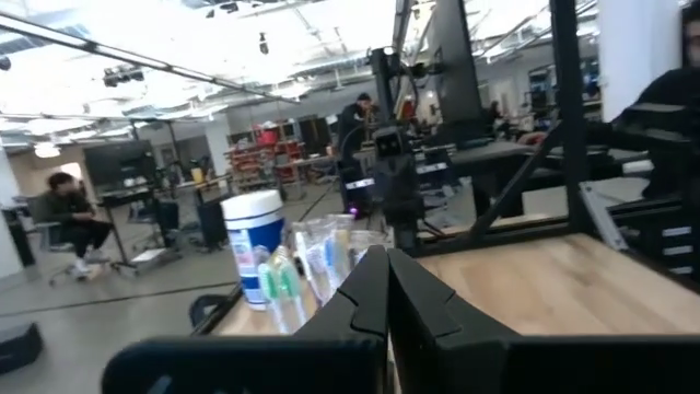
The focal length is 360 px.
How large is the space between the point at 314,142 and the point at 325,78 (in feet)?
2.958

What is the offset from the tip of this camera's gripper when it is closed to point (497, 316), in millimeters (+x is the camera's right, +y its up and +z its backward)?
(171, -128, -333)

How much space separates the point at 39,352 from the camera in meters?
2.356

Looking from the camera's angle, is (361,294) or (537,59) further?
(537,59)

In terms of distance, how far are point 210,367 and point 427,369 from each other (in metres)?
0.043

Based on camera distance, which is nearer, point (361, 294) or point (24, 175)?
point (361, 294)

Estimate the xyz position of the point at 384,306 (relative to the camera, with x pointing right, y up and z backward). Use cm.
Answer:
(0.6, -2.1, -7.0)

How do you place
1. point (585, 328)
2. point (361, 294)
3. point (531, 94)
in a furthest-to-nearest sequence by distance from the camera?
point (531, 94) > point (585, 328) > point (361, 294)

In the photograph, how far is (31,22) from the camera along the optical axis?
3384 mm

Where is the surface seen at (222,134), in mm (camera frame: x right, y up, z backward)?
(-1706, 861, -4620)

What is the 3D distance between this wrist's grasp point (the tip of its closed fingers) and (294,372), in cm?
7.5

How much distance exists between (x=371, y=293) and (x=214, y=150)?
192.09 inches

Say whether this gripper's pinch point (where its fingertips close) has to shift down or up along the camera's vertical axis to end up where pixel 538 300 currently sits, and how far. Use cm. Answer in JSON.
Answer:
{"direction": "down", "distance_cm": 11.1}

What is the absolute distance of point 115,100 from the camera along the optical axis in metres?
4.547

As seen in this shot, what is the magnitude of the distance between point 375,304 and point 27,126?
228.04 inches

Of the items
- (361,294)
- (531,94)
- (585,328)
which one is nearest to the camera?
(361,294)

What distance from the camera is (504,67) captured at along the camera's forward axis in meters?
4.039

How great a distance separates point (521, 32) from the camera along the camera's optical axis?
160.81 inches

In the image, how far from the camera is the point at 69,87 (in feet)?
14.158

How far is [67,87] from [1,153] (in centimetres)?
105.3

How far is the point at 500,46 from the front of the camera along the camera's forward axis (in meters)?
4.123

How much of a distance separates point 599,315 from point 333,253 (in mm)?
324

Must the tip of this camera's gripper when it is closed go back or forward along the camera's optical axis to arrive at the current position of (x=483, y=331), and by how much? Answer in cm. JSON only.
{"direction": "back", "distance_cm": 5.0}

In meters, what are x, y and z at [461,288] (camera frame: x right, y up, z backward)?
(0.160, -0.131, -0.525)

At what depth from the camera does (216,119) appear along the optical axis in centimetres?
462.9

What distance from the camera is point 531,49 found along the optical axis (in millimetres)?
4069

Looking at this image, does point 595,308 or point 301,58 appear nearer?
point 595,308
